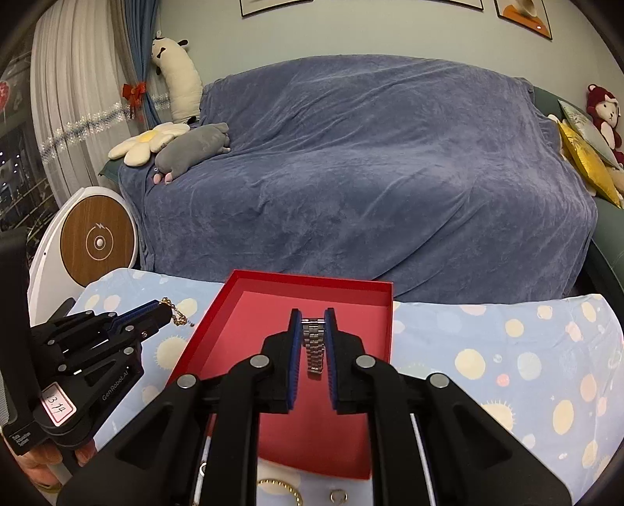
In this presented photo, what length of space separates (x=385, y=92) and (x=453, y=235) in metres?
0.729

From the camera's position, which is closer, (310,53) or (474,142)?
(474,142)

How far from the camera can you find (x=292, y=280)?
1.142ft

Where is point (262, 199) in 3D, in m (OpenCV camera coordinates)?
(-0.172, -0.187, 0.815)

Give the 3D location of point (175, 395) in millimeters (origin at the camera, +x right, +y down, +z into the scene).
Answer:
(-41, 43, 55)

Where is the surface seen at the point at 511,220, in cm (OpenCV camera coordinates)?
(65.5, -10.7, 58.4)

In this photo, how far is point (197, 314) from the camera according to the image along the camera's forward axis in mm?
366

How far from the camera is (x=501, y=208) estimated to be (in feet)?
1.925

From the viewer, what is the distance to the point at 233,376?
6.6 cm

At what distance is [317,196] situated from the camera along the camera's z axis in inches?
29.80

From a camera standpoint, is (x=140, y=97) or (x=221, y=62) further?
(x=221, y=62)

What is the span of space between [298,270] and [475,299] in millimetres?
664

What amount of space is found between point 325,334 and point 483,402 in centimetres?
25.5

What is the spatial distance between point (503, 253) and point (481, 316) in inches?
20.36

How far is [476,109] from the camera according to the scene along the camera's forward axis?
0.809m

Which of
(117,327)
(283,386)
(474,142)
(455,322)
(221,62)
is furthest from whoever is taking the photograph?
(221,62)

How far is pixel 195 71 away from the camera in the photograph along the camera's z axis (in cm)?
124.0

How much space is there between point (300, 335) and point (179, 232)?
1.072 meters

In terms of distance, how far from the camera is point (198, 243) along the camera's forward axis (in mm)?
981

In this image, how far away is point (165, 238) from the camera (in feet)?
3.385

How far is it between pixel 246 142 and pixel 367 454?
1.336m

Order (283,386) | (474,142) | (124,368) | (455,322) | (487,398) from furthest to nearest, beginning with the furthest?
(474,142) > (455,322) > (487,398) > (124,368) > (283,386)

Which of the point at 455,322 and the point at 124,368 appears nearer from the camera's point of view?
the point at 124,368
